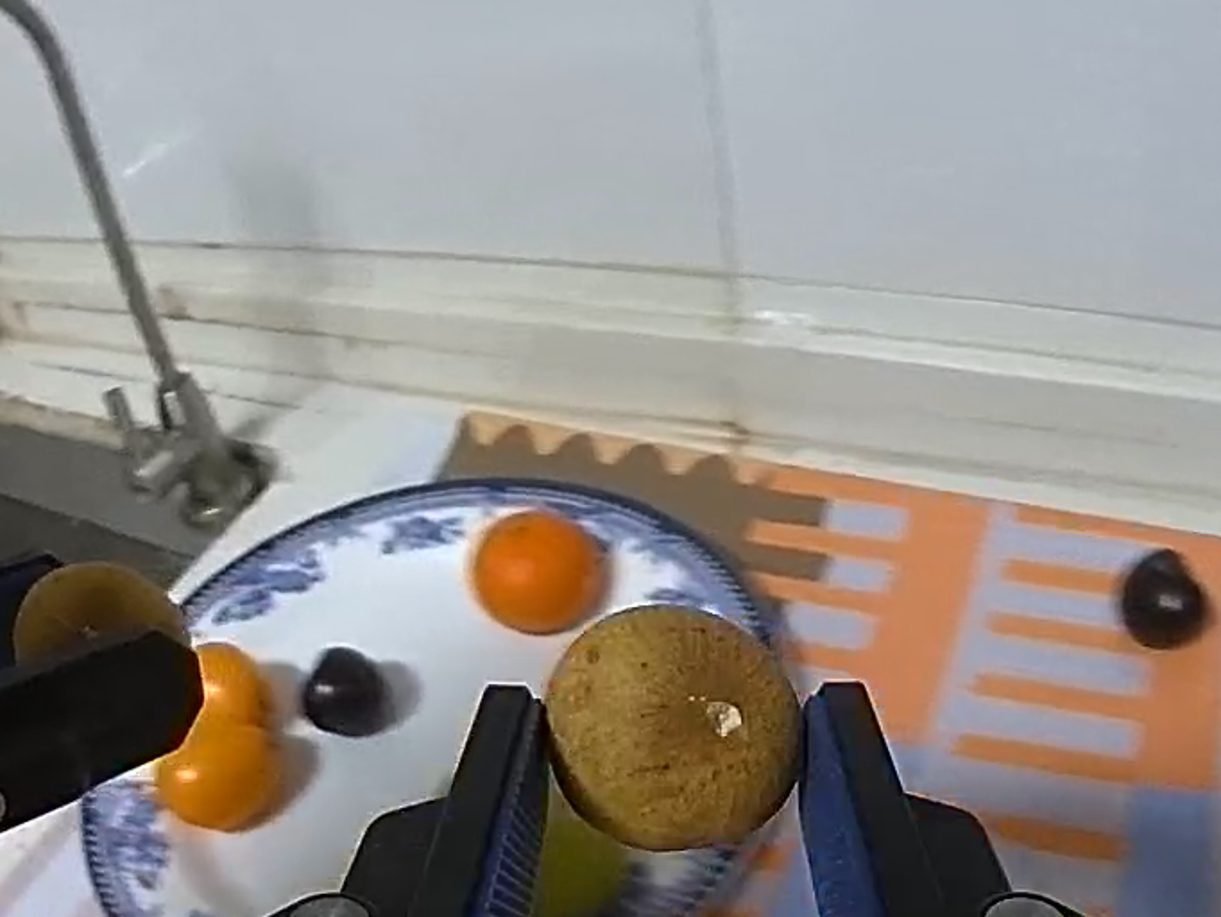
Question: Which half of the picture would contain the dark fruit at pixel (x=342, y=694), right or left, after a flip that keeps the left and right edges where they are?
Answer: left

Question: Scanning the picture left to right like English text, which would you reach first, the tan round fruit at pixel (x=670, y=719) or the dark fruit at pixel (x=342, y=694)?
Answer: the dark fruit

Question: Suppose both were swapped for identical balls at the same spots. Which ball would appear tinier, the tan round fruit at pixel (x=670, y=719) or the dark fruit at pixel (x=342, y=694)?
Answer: the dark fruit

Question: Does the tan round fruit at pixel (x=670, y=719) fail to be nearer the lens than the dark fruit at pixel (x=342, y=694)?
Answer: no

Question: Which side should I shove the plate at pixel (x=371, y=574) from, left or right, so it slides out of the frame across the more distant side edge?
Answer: left

